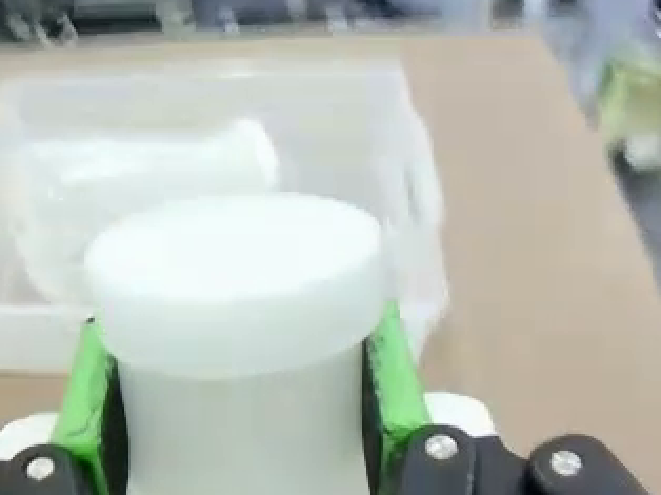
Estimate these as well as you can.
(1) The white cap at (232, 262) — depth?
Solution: Approximately 0.119 m.
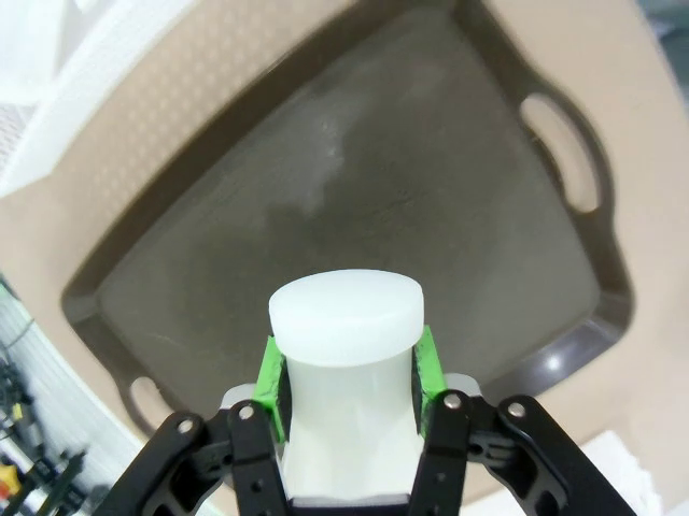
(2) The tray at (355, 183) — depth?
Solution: Approximately 0.243 m.
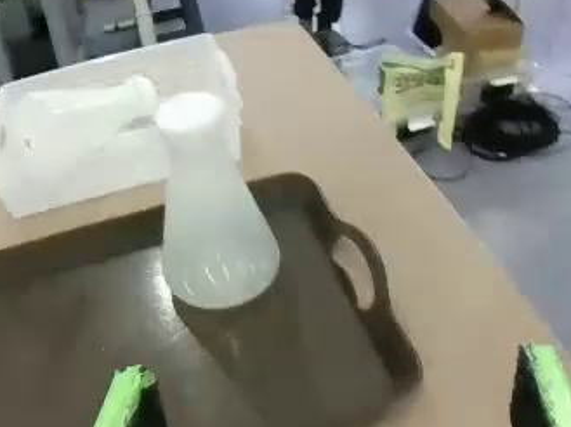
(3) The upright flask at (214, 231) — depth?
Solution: Approximately 0.483 m.
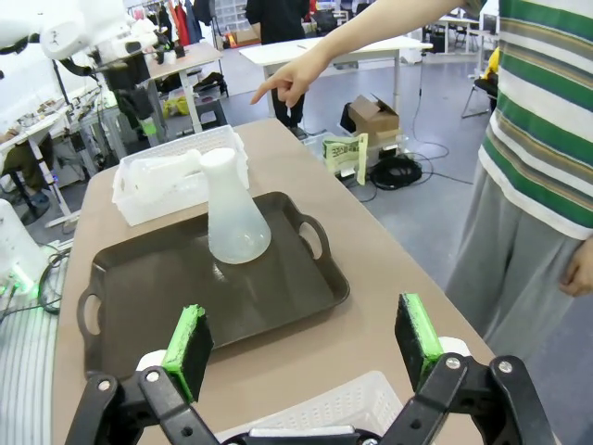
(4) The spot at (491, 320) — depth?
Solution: Approximately 0.696 m.
